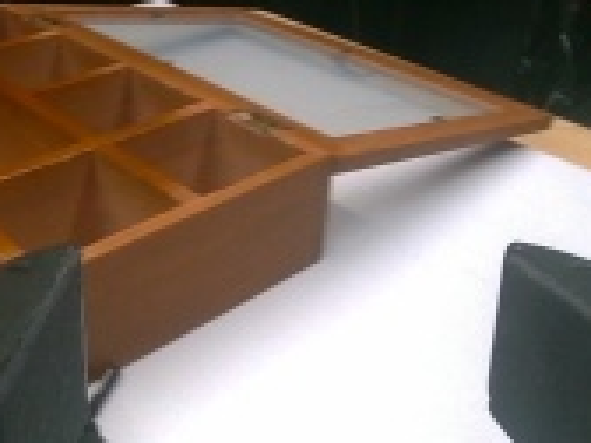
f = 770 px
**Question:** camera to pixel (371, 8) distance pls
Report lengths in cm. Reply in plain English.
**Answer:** The camera sees pixel (371, 8) at a depth of 160.2 centimetres.

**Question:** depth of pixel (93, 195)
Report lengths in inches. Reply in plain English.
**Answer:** The distance between the lens and pixel (93, 195) is 11.8 inches.

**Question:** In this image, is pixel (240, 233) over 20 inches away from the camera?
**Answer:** No.

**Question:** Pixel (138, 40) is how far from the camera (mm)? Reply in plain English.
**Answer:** The distance from the camera to pixel (138, 40) is 495 millimetres.

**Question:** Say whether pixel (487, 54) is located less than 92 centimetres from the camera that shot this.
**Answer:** No.

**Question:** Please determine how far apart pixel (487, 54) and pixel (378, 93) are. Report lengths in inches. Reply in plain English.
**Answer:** distance from pixel (487, 54) to pixel (378, 93) is roughly 51.7 inches

